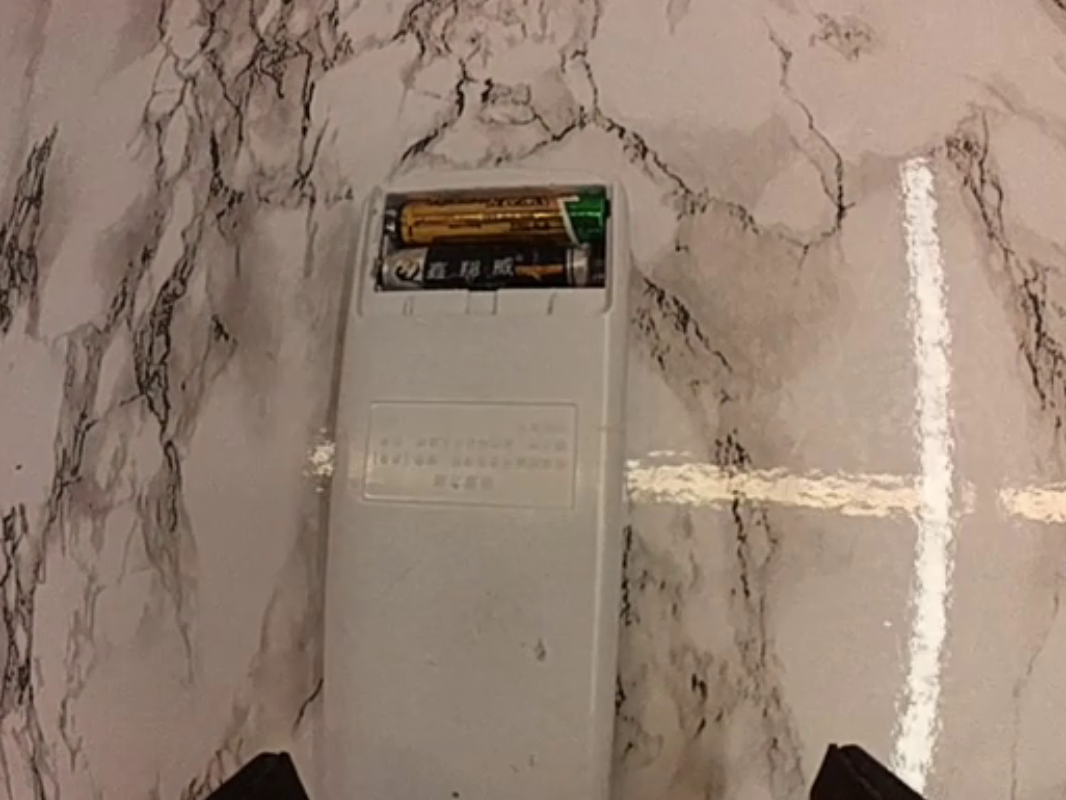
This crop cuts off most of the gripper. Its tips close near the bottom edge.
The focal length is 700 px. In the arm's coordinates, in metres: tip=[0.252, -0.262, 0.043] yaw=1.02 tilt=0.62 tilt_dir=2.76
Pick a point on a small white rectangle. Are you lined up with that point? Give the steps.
Small white rectangle: at (443, 454)
Going straight down, the gripper lands at: (572, 763)
Gap right in the image ≈ -0.021 m
Gap up in the image ≈ 0.055 m
Image right, in the arm's axes = (cos(yaw), sin(yaw)) = (cos(1.02), sin(1.02)) = (0.523, 0.852)
Image up, in the arm's axes = (-sin(yaw), cos(yaw)) = (-0.852, 0.523)
Move = gap right × image right + gap up × image up = -0.021 × (0.523, 0.852) + 0.055 × (-0.852, 0.523) = (-0.058, 0.011) m
Goal = tip + move = (0.252, -0.262) + (-0.058, 0.011) = (0.194, -0.251) m
Distance to move = √((-0.058)² + 0.011²) = 0.059 m
Lined up (within 0.02 m)? 0.059 ≥ 0.02, so no
